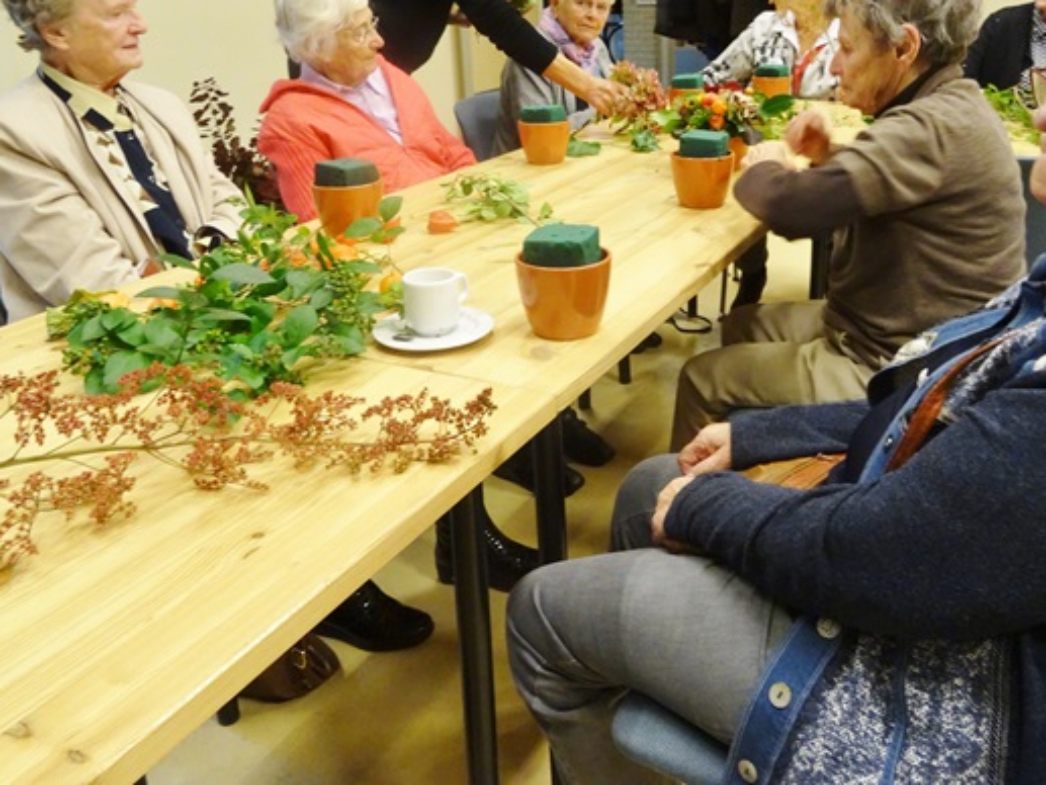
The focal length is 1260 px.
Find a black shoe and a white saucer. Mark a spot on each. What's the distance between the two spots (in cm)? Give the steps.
Black shoe: at (377, 622), depth ≈ 205.1 cm
White saucer: at (450, 340), depth ≈ 143.4 cm
Gap across the image ≈ 52.1 cm
Depth gap = 205.1 - 143.4 = 61.7 cm
Straight-line distance = √(gap across the image² + depth gap²) = √(52.1² + 61.7²) = 80.8 cm
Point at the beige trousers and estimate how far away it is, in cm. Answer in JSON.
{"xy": [765, 367], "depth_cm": 191.8}
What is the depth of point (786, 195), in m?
1.81
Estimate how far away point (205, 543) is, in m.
1.12
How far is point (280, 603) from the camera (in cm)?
105.2
